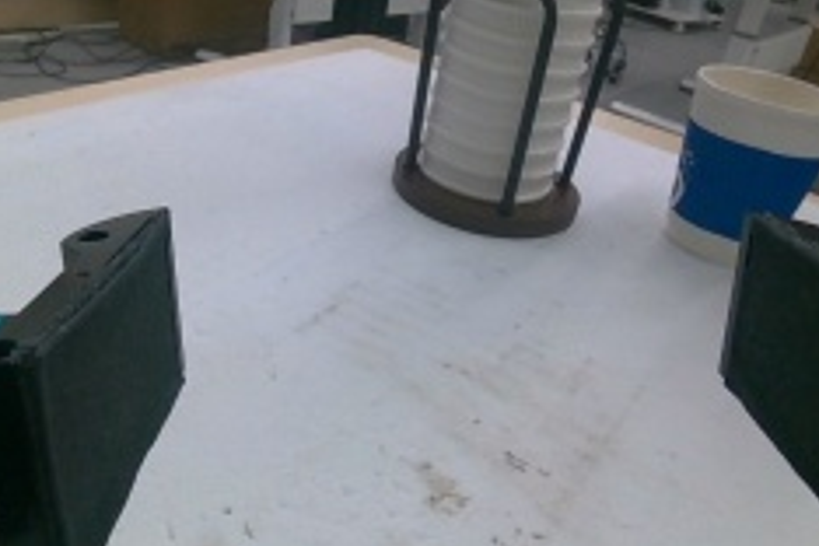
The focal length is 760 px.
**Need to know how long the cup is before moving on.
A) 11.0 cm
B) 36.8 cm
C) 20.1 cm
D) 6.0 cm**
A

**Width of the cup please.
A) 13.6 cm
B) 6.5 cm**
B

